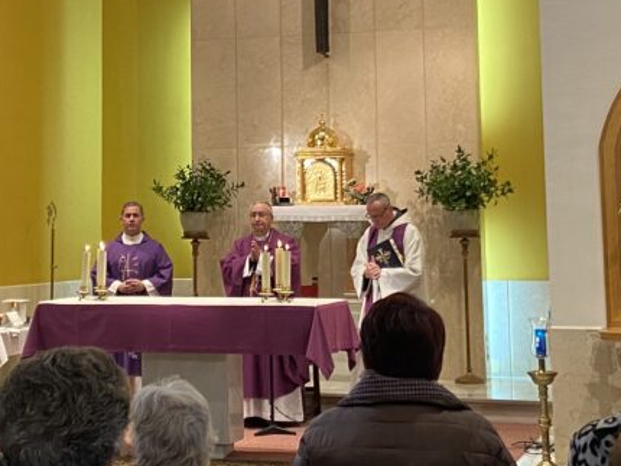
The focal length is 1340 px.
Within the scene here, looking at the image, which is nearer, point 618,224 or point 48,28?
point 618,224

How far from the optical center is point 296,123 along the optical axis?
39.8 ft

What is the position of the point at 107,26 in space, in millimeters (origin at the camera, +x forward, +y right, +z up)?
(13018, -1991, 2027)

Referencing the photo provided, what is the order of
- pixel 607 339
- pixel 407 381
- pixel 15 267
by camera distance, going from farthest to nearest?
1. pixel 15 267
2. pixel 607 339
3. pixel 407 381

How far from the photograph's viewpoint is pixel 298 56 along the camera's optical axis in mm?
12113

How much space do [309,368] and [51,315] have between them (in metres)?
2.11

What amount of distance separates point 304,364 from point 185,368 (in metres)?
1.25

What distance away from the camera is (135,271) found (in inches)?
406

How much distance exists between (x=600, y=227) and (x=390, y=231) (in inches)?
68.5

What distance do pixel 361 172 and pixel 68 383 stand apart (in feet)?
31.9

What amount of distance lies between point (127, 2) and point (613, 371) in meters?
6.45

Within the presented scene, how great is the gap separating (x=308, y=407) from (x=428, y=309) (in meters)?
6.71

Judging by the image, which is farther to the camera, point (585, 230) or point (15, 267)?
point (15, 267)

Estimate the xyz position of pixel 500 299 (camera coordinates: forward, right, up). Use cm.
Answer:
(1196, 162, -56)

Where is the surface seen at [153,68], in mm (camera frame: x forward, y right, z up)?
(12936, -1519, 1596)

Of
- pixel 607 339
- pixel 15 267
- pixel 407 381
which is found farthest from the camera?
pixel 15 267

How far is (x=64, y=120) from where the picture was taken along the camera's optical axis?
12266mm

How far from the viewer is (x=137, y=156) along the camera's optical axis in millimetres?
12965

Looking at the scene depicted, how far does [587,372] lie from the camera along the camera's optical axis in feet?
28.5

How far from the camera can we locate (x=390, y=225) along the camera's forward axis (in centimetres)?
998

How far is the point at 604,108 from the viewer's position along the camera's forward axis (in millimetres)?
8733

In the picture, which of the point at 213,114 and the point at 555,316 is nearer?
the point at 555,316

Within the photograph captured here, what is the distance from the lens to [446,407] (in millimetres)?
3058
